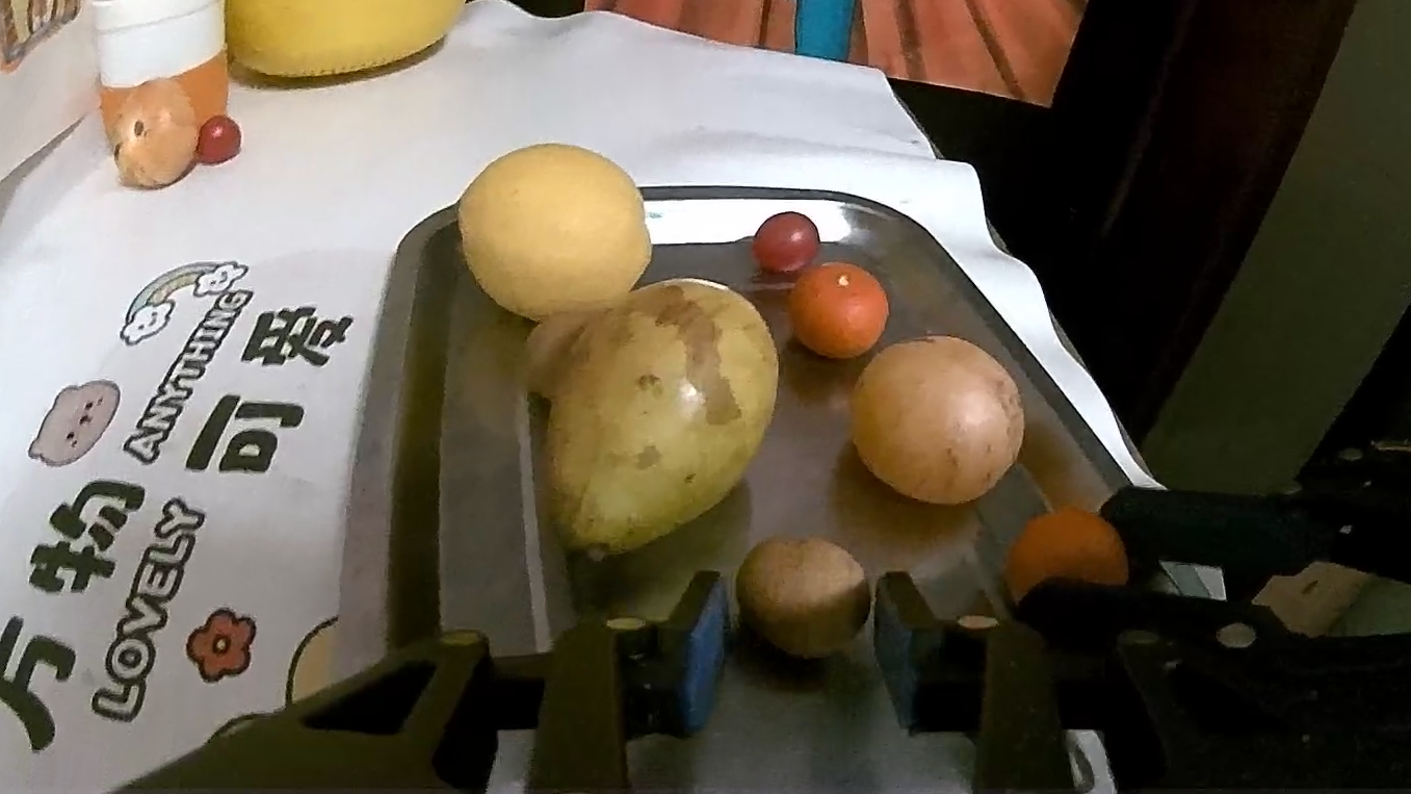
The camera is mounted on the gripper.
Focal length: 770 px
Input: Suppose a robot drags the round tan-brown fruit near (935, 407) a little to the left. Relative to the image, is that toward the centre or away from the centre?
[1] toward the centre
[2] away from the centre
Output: 1
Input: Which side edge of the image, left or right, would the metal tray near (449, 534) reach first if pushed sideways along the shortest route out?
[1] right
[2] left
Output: 2
